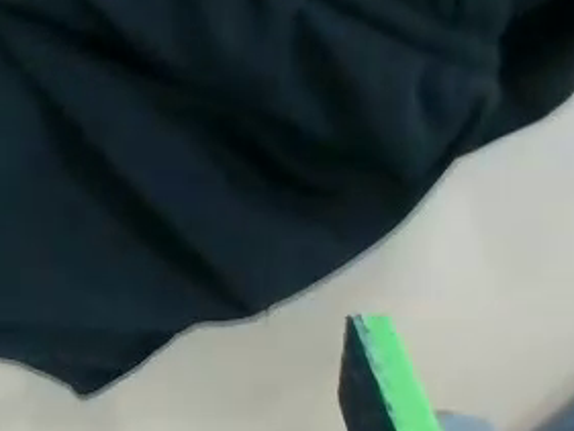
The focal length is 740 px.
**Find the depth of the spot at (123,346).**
Depth: 197 mm.

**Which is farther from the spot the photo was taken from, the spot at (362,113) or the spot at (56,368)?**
The spot at (56,368) sits farther back.

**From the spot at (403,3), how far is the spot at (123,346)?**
Approximately 116 mm.

